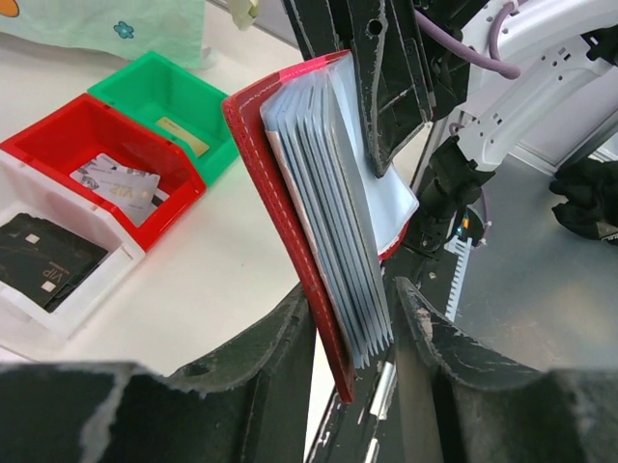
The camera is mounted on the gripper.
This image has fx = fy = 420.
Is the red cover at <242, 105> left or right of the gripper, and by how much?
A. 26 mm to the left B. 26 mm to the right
A
